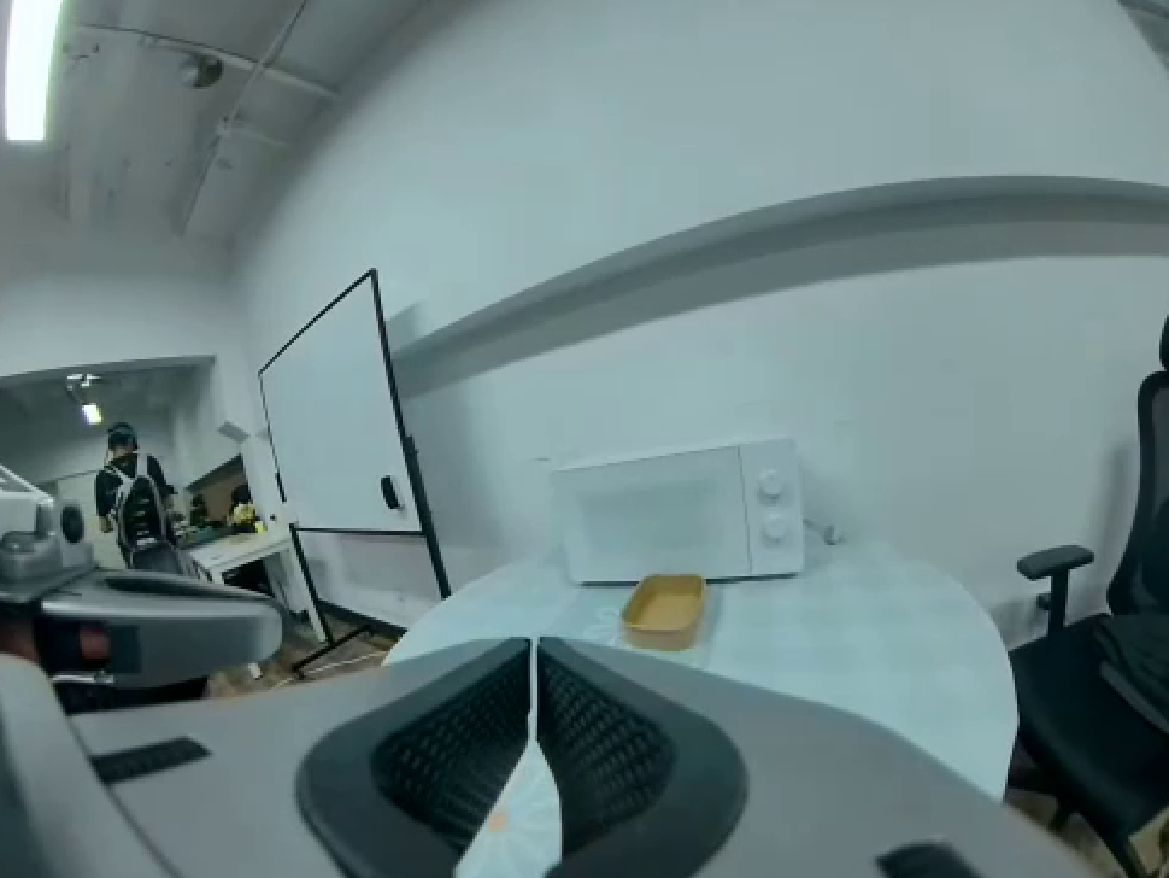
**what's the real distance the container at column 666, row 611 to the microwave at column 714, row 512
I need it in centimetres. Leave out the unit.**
19.2

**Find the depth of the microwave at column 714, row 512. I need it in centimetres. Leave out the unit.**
60.4

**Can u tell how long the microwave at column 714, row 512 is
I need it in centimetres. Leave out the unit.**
44.6

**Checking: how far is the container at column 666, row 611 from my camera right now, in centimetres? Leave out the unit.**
58.5

